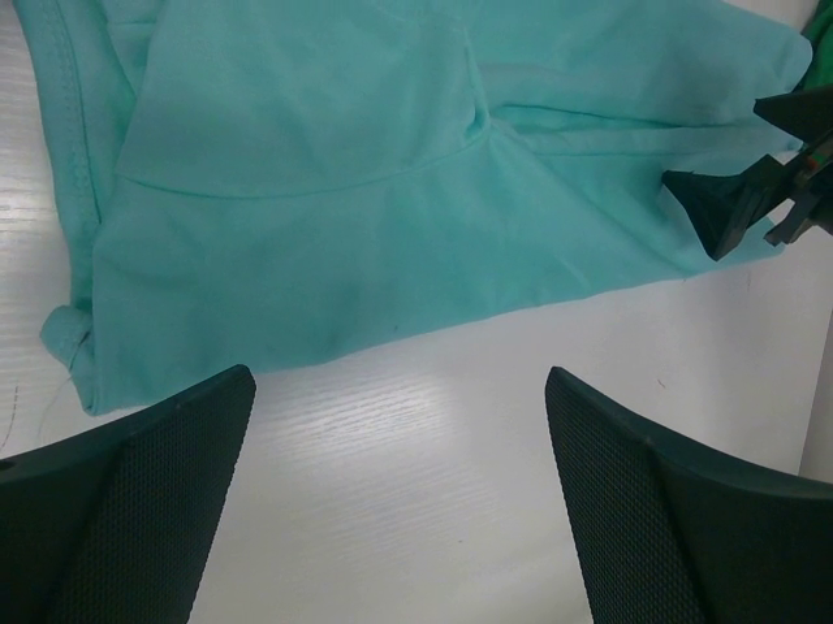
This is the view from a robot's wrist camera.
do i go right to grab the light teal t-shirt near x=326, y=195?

No

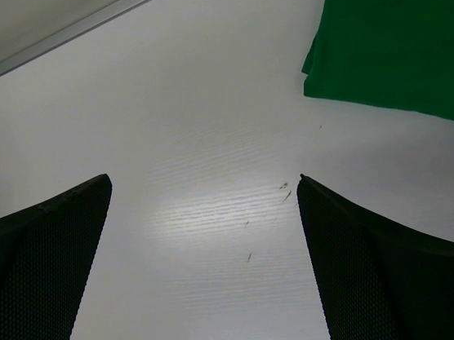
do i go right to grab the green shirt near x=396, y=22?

Yes

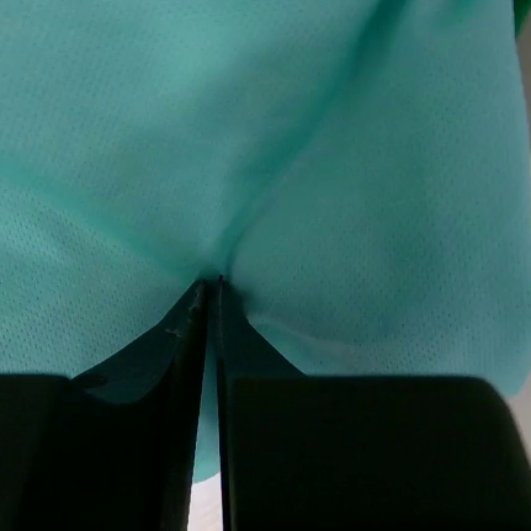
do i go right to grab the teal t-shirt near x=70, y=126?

No

